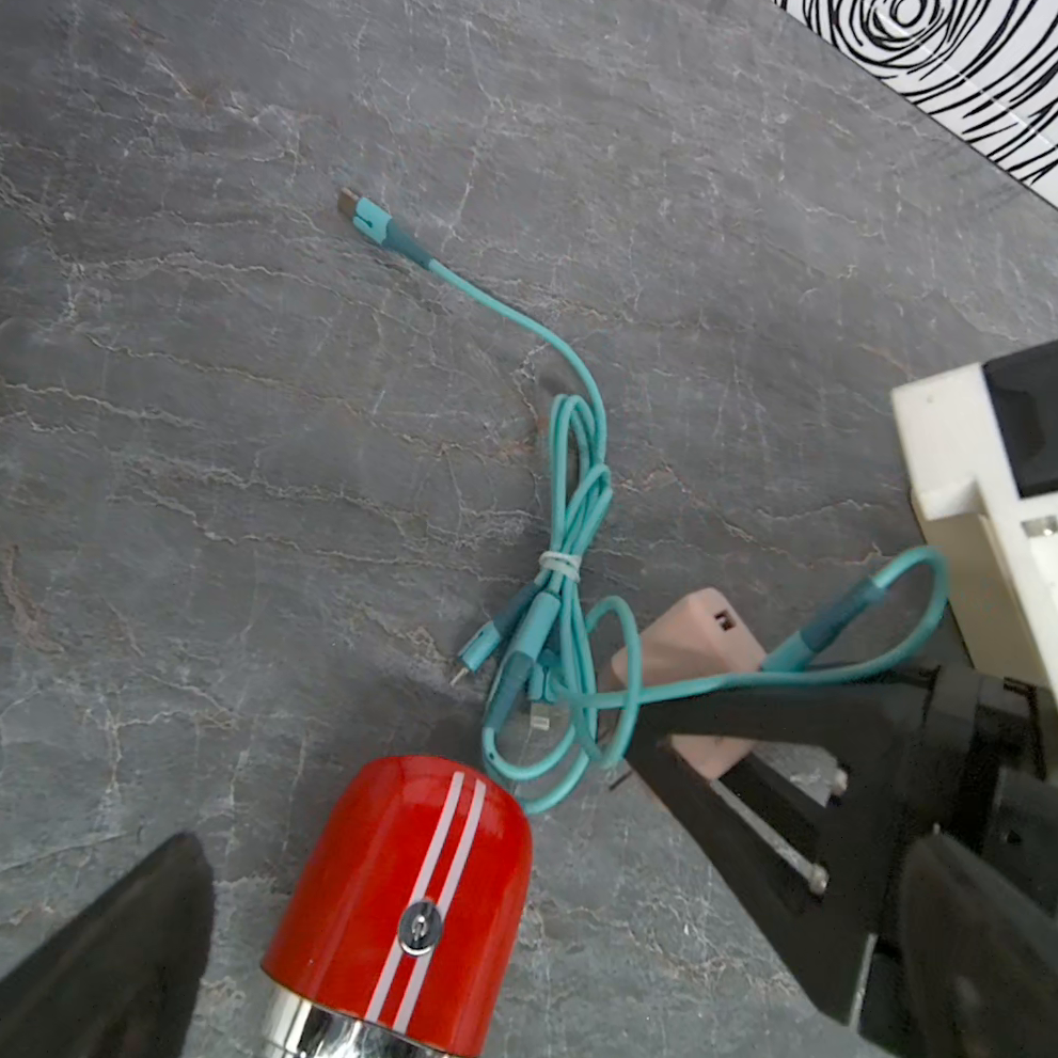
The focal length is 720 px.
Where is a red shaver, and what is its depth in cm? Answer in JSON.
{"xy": [393, 941], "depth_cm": 16.6}
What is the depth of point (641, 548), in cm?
26.0
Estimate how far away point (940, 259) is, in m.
0.383
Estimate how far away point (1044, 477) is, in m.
0.151
